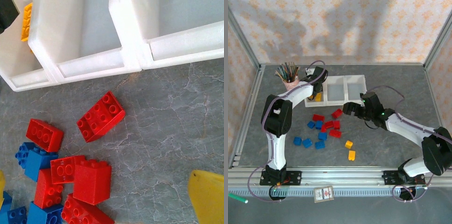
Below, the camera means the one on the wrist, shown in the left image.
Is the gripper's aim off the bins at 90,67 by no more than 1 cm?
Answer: Nope.
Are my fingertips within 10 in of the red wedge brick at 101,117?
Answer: Yep.
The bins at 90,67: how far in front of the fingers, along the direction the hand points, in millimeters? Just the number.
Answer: 148
